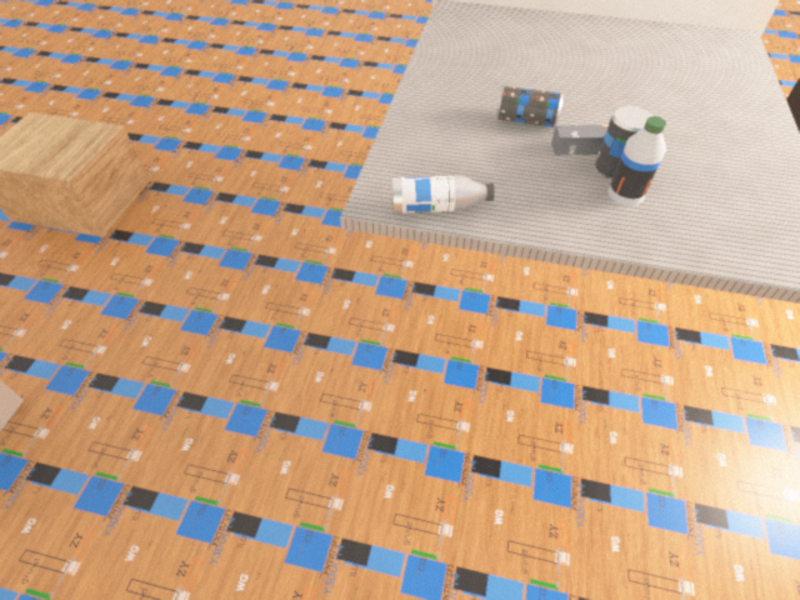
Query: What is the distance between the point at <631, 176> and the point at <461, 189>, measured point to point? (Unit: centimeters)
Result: 28.9 centimeters.
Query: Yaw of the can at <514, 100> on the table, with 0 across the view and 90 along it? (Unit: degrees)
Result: 14 deg.
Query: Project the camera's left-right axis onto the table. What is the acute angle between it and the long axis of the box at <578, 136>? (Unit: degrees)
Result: 1 deg.
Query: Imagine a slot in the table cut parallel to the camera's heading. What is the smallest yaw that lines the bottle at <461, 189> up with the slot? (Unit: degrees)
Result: 87 deg.
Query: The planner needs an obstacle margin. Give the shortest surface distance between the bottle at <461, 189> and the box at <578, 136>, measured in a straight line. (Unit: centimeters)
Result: 19.1 centimeters.
